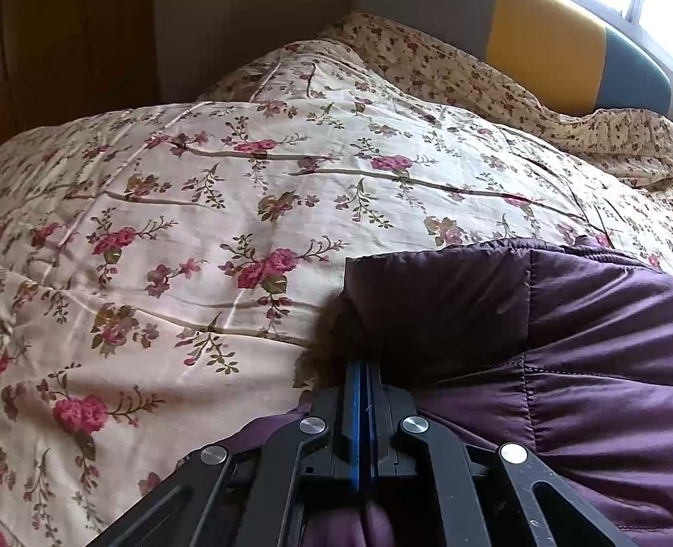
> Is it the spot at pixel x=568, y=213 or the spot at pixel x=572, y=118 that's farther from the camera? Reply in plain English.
Between the spot at pixel x=568, y=213 and the spot at pixel x=572, y=118, the object deeper in the scene is the spot at pixel x=572, y=118.
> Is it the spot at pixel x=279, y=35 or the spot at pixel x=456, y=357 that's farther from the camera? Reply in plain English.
Between the spot at pixel x=279, y=35 and the spot at pixel x=456, y=357, the object deeper in the scene is the spot at pixel x=279, y=35.
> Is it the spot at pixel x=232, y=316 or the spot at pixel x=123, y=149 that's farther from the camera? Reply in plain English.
Between the spot at pixel x=232, y=316 and the spot at pixel x=123, y=149, the object deeper in the scene is the spot at pixel x=123, y=149.
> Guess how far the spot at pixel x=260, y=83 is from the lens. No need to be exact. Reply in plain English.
Along the camera's viewing axis, the spot at pixel x=260, y=83 is 400 mm out.
